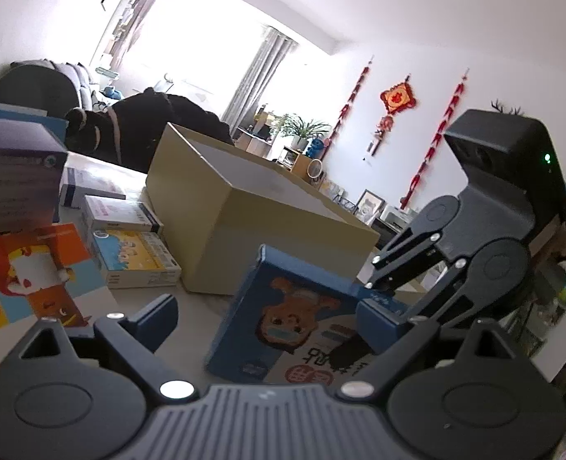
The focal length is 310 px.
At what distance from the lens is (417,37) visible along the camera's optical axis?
8.716ft

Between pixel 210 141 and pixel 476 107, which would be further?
pixel 476 107

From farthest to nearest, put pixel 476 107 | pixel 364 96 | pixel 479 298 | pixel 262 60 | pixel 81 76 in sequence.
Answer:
1. pixel 262 60
2. pixel 364 96
3. pixel 476 107
4. pixel 81 76
5. pixel 479 298

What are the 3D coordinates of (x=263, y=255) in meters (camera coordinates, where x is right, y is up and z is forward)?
(-0.011, -0.014, 0.174)

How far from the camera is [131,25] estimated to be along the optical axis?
10.821 ft

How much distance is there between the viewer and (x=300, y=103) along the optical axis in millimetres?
4224

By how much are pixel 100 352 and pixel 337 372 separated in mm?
172

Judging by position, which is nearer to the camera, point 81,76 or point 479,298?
point 479,298

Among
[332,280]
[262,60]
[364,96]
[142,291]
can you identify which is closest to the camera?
[332,280]

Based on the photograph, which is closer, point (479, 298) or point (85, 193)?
point (479, 298)

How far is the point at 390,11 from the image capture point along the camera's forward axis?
8.216ft

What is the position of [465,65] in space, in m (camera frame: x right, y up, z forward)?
(1.764, 1.557, 2.257)

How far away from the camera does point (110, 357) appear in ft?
0.24

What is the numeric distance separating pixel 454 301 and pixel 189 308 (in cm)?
22.1

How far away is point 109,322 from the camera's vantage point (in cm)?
8.5

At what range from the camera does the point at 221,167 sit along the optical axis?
0.56m

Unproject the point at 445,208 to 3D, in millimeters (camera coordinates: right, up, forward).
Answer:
(128, 16, 217)

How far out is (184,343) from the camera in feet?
0.75

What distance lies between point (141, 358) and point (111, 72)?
4.27 m

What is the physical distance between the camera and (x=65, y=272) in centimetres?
15.2

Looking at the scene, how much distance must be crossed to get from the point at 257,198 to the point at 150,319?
183 millimetres

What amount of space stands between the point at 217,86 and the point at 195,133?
15.055 ft

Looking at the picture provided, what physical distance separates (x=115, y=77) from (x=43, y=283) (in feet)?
13.72
